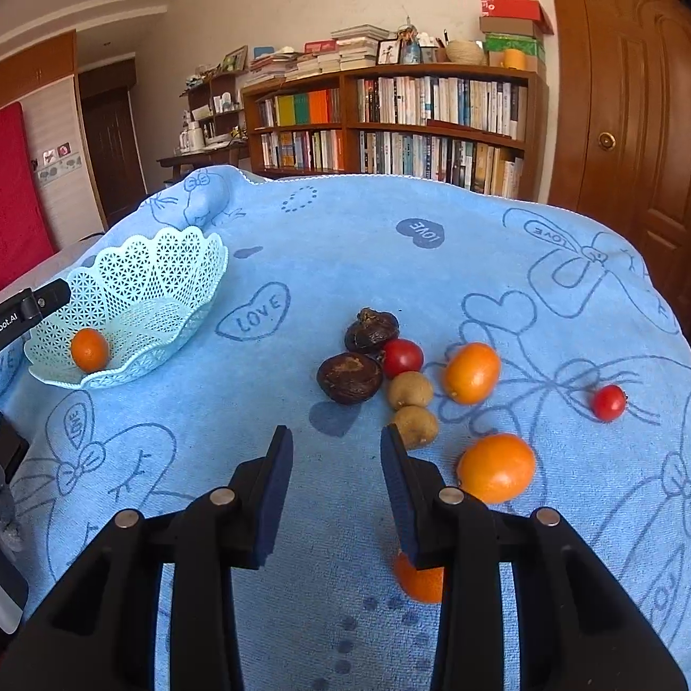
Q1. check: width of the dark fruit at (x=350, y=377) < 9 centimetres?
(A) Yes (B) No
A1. A

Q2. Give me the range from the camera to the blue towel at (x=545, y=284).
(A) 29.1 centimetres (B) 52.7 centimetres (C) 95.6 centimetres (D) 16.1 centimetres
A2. A

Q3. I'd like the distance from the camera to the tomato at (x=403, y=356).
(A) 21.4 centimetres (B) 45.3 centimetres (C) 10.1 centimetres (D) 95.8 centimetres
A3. A

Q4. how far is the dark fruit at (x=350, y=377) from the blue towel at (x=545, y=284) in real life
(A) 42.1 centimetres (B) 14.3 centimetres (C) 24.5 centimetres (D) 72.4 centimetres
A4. C

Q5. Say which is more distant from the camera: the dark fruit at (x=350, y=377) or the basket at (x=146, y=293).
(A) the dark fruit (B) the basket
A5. B

